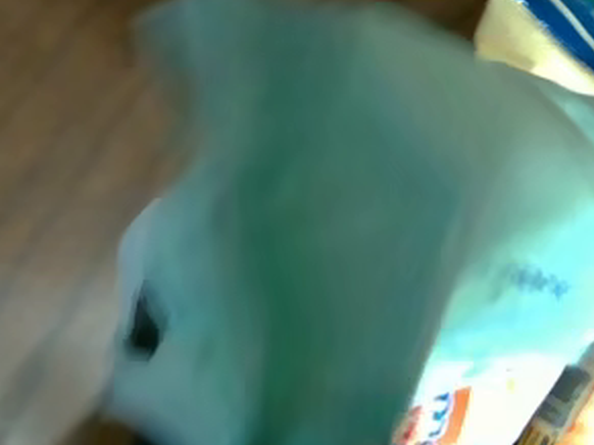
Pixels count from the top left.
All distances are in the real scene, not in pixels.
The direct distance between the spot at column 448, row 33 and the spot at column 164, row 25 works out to 98 millimeters.
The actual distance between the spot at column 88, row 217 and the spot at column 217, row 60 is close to 57 millimeters.
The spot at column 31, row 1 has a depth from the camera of 162 millimeters.
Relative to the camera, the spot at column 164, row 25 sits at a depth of 174 millimeters.
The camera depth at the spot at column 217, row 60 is 182 millimeters.
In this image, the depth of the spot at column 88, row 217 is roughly 184 millimeters.
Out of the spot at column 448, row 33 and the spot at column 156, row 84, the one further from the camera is the spot at column 448, row 33.
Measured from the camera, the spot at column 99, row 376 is 199 millimeters away.
